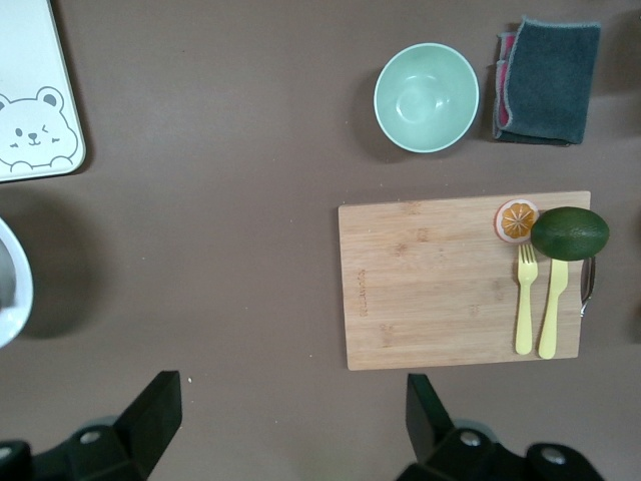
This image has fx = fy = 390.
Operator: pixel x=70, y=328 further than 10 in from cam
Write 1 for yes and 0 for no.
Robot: 1
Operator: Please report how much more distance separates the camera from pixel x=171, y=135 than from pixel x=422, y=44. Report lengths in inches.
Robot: 3.1
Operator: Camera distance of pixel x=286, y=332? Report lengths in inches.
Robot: 22.1
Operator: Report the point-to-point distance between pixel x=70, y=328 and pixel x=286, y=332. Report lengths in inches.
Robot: 12.6
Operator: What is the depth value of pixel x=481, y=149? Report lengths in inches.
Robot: 19.7
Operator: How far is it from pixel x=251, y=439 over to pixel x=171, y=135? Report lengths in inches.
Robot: 18.3
